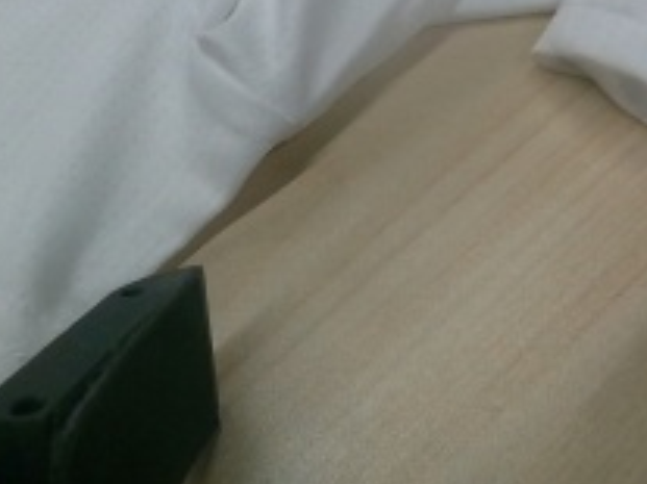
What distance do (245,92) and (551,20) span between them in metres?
0.068

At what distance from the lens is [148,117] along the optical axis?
13.6 cm

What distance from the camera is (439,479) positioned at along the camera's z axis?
0.318 feet

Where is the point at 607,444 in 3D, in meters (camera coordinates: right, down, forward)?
(0.043, 0.030, 0.096)

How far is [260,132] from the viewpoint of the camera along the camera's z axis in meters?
0.127

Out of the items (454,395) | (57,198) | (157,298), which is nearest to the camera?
(157,298)

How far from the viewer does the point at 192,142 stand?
131 mm

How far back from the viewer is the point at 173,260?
12.1 cm

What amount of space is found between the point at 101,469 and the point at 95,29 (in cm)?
10.8

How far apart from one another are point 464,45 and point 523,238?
0.159 feet

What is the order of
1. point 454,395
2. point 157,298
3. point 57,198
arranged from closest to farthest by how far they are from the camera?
point 157,298 → point 454,395 → point 57,198

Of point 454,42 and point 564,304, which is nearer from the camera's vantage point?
point 564,304

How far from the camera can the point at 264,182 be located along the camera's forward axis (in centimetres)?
12.8

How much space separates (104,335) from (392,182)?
2.55 inches

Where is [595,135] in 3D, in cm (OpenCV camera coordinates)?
(5.2, -2.1, 12.6)

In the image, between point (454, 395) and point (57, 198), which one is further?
point (57, 198)

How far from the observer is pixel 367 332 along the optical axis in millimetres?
110

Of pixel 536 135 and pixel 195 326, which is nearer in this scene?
pixel 195 326

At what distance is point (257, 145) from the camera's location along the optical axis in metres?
0.127

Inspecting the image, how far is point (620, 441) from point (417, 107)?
7.3 cm

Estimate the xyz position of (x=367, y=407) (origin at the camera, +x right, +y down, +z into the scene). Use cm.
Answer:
(0.7, 2.5, 10.4)

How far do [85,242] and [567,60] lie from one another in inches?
3.76

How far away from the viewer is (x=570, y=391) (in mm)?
101
